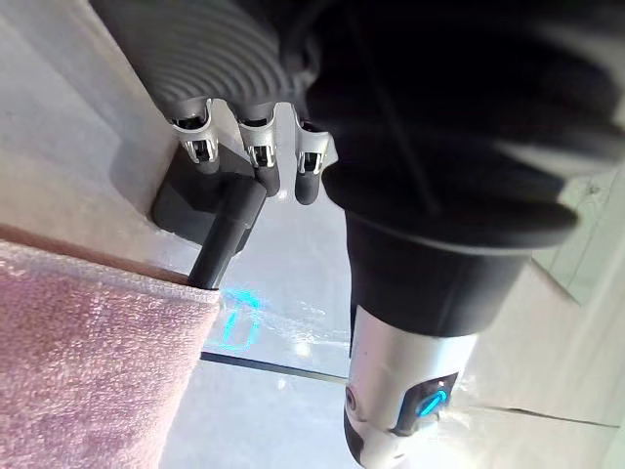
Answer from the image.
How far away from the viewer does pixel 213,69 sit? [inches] That's 2.6 inches.
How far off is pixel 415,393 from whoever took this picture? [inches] 3.2 inches, roughly.
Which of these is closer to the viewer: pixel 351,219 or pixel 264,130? Pixel 351,219 is closer.
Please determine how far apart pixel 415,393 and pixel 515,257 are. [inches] 1.9 inches
